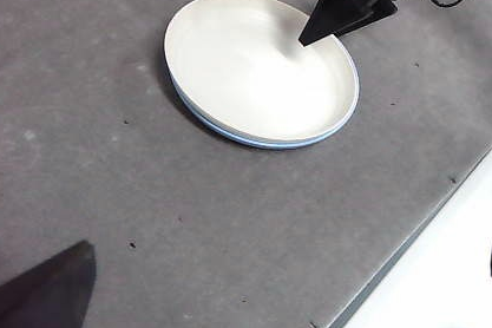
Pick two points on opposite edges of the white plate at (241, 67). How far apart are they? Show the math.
Actual size ≈ 20.3 cm
Edge pixels: (171, 22), (346, 119)
Size in the image = √((346 − 171)² + (119 − 22)²) = 200 px
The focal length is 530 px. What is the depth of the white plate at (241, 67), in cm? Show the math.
Depth = focal length × actual size ÷ size in the image = 530 × 20.3 ÷ 200 = 53.8 cm
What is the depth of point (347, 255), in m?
0.472
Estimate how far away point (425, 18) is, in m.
0.713
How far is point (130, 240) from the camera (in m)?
0.431
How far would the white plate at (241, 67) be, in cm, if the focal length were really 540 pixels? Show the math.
Depth = focal length × actual size ÷ size in the image = 540 × 20.3 ÷ 200 = 54.8 cm
